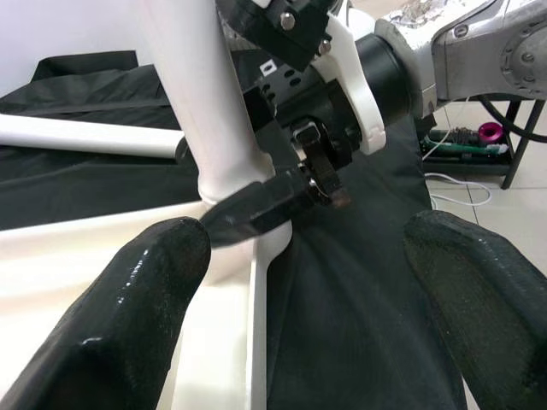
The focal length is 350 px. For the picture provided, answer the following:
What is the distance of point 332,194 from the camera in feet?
0.579

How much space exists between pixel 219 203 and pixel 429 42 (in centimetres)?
13.2

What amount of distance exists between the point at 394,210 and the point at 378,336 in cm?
9.2

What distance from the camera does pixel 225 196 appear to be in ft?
0.652

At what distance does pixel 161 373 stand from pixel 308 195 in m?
0.119

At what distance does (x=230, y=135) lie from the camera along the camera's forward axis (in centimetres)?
18.3

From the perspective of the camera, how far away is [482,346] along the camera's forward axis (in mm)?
70

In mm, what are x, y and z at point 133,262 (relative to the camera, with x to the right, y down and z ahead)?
(-29, 12, 69)

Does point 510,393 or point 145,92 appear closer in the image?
point 510,393

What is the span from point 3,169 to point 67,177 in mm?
89

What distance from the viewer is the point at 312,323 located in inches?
7.63

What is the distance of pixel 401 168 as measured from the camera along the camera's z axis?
26.7 centimetres

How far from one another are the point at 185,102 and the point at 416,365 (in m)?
0.174

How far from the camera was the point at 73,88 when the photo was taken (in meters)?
0.441

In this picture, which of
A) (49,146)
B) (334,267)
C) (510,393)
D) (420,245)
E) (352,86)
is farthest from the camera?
(49,146)

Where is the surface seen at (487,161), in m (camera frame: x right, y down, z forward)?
(0.642, -0.132, 1.058)

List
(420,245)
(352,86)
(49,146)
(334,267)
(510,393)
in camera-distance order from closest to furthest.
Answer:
(510,393) → (420,245) → (352,86) → (334,267) → (49,146)

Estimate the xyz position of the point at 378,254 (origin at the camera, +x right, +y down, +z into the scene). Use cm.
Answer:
(6.3, 3.1, 21.9)

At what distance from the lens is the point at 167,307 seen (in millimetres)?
74

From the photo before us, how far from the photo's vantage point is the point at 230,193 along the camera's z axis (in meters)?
0.198

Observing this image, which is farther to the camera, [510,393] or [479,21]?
[479,21]

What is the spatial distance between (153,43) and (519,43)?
0.568 ft

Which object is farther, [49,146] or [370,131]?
[49,146]
